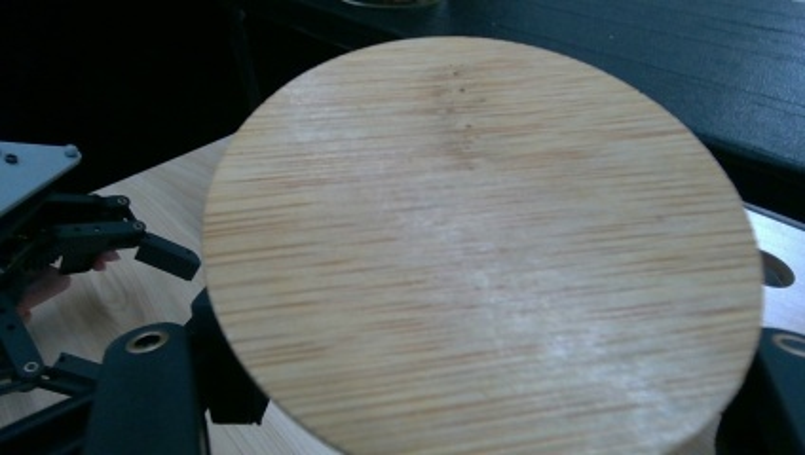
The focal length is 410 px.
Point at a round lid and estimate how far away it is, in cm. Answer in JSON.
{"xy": [485, 256], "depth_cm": 6.5}
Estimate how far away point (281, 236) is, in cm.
6.6
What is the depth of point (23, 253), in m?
0.223
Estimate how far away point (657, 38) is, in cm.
18.2
